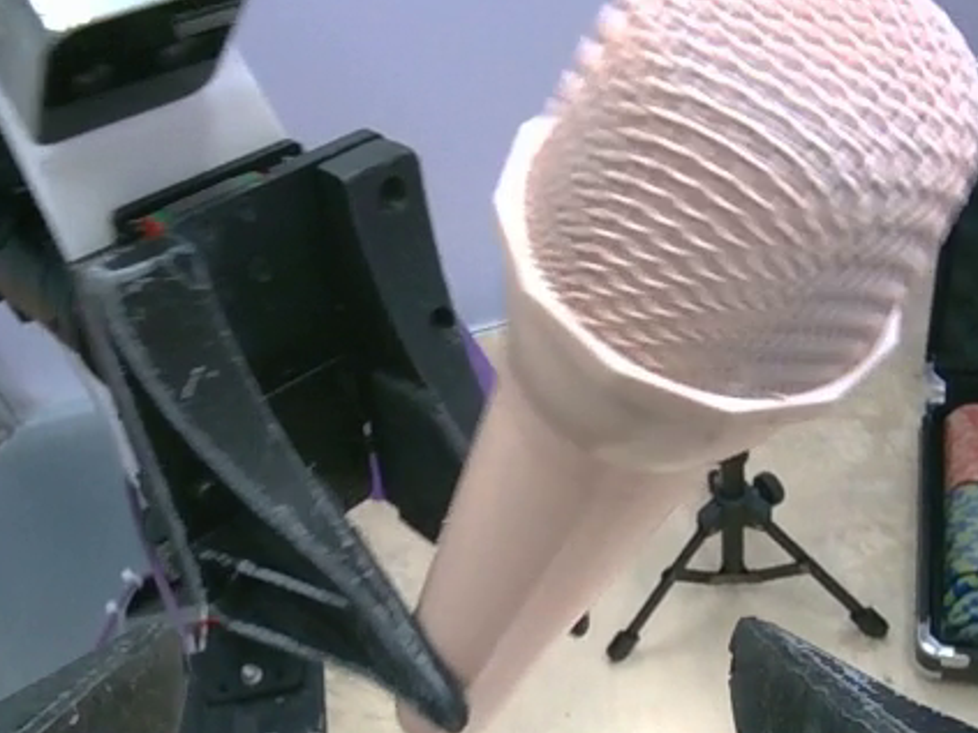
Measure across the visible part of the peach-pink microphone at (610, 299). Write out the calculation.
Real size ≈ 4.1 cm
Edges: (498, 221), (783, 419)
Apparent size = √((783 - 498)² + (419 - 221)²) = 347 px
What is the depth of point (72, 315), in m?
0.26
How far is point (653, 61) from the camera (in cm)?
10.2
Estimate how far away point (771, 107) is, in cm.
9.8
